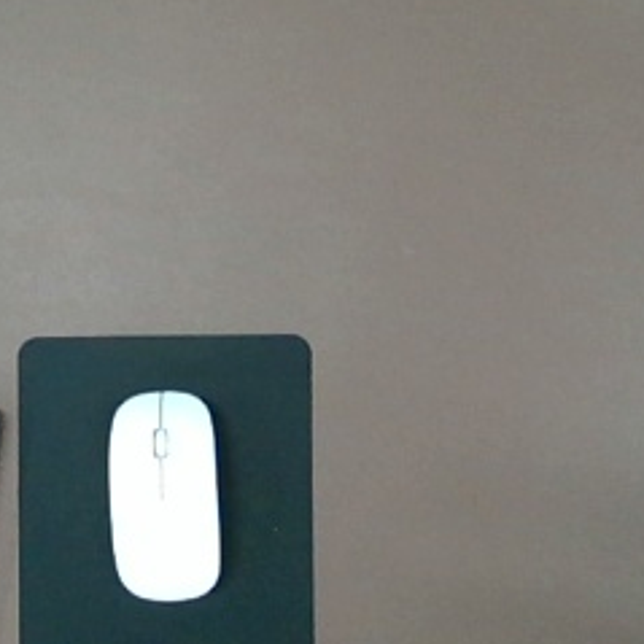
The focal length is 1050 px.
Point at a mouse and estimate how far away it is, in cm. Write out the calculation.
Pixel: (163, 480)
Edge pixels: (156, 391), (171, 601)
Size in pixels = sqrt((171 - 156)^2 + (601 - 391)^2) = 211 px
Physical size ≈ 11.4 cm
Distance from the camera = focal length * physical size / size in pixels = 1050 * 11.4 / 211 = 56.7 cm
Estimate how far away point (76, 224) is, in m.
0.590
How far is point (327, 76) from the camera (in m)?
0.586
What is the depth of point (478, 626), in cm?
57.1
